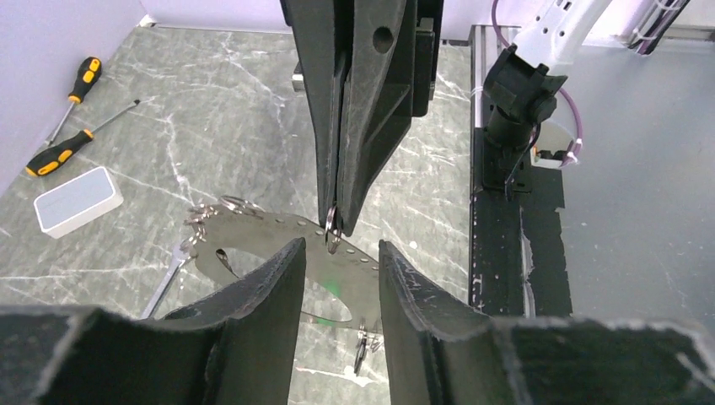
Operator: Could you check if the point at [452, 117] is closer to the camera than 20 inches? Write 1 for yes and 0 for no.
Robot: 0
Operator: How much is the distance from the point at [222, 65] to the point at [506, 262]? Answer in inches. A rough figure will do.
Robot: ~24 inches
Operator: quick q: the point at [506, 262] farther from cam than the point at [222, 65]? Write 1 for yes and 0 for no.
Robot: 0
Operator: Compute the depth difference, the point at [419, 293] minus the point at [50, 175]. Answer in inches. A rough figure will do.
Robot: My estimate is -19 inches.
